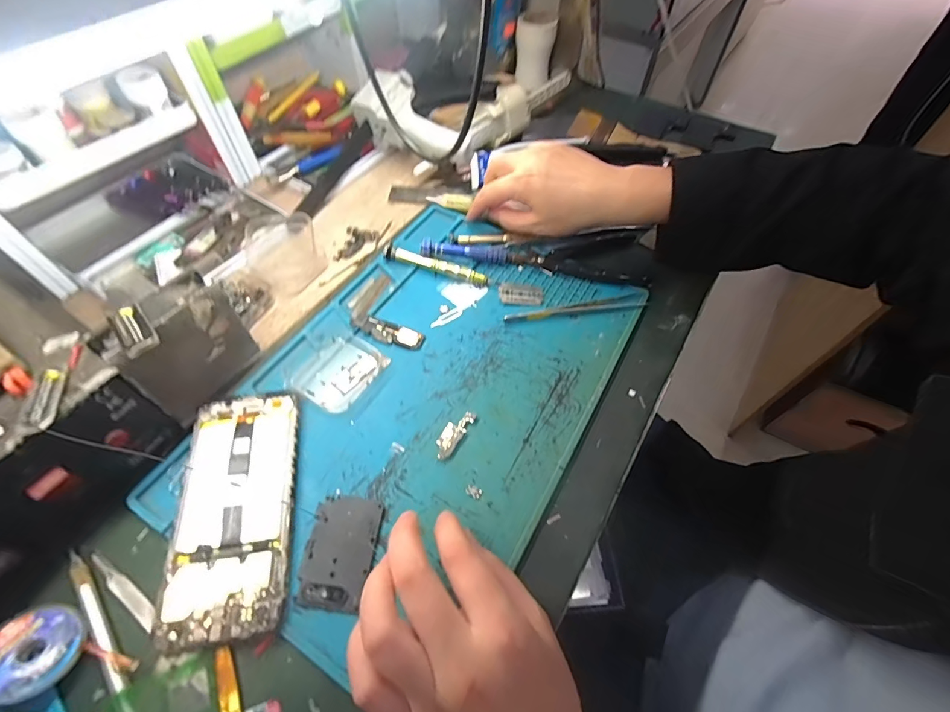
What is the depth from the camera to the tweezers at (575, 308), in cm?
39.5
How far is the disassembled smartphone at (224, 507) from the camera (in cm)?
29.0
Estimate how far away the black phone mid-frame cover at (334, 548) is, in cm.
27.9
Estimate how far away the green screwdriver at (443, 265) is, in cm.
42.2
